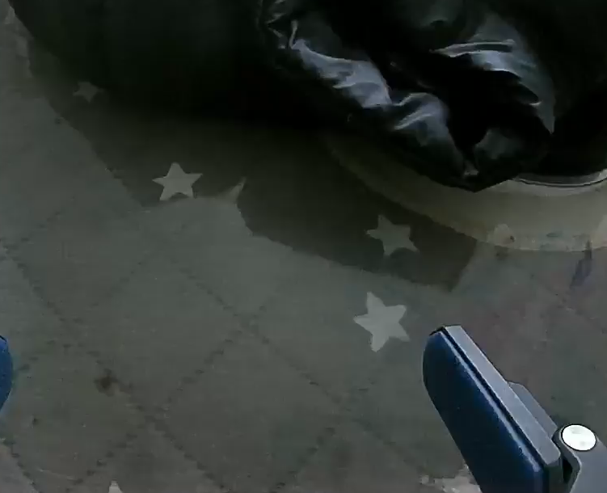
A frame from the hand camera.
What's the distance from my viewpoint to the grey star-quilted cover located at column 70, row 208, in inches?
Maybe 8.9 in.

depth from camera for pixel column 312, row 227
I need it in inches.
It's 9.2 in away.

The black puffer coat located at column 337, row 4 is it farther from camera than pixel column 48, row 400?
Yes

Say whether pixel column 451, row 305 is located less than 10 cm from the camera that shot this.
No

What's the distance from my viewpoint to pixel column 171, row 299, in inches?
Approximately 8.2 in.

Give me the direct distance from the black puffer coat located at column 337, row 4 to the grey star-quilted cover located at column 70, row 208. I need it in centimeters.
17.3 cm

